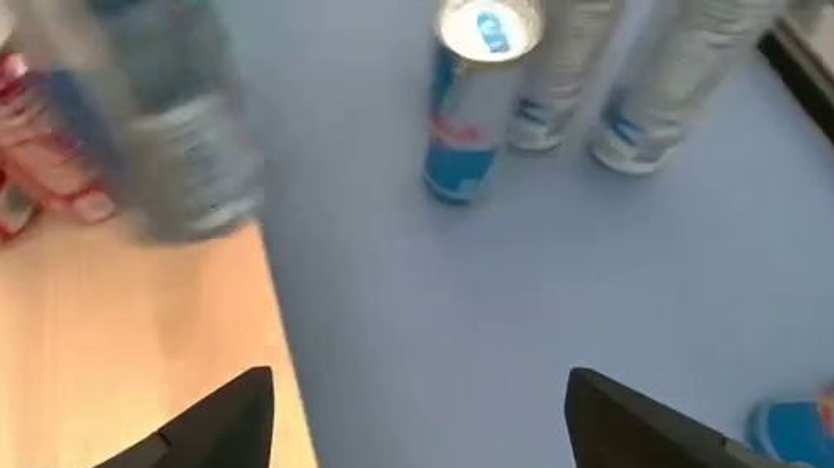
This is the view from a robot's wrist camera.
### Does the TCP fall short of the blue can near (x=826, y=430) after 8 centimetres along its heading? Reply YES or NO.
YES

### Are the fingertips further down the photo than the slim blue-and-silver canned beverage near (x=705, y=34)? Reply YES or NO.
YES

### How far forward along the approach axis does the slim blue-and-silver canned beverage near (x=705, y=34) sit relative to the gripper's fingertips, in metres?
About 0.211 metres

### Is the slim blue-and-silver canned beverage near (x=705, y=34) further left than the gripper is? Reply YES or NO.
NO

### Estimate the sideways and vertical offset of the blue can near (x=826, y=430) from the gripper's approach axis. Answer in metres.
Right by 0.209 metres, down by 0.096 metres

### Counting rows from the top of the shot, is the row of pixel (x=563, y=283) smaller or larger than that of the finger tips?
Smaller

